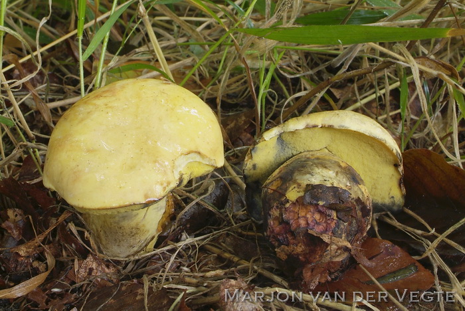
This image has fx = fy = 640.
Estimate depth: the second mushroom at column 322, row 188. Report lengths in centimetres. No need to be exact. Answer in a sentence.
The camera is separated from the second mushroom at column 322, row 188 by 32 cm.
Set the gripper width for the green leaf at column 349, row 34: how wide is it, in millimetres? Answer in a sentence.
The width across the green leaf at column 349, row 34 works out to 9 mm.
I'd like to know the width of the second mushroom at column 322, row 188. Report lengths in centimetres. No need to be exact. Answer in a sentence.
The width of the second mushroom at column 322, row 188 is 8 cm.
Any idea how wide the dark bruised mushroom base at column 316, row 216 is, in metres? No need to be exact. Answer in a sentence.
A grasp on the dark bruised mushroom base at column 316, row 216 requires a jaw opening of about 0.05 m.
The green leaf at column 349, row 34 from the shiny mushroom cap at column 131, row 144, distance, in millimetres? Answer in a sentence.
Between the green leaf at column 349, row 34 and the shiny mushroom cap at column 131, row 144, the distance is 128 mm.
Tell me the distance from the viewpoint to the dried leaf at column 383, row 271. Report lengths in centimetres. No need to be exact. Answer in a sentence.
Looking through the camera, the dried leaf at column 383, row 271 is about 34 cm away.
